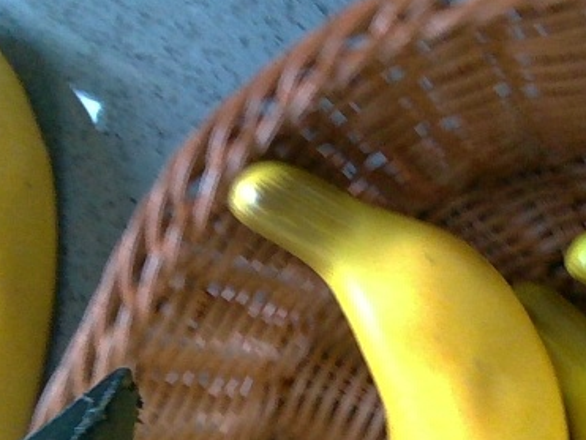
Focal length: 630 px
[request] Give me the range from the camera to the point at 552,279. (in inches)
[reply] 6.5
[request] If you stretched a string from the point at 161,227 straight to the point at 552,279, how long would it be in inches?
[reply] 4.0
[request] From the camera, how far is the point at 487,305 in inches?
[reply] 5.2
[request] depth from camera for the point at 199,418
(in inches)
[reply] 6.8
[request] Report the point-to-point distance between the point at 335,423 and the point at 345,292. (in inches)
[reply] 2.5
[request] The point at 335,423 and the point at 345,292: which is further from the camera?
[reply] point at 335,423
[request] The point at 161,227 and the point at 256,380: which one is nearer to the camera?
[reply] point at 161,227
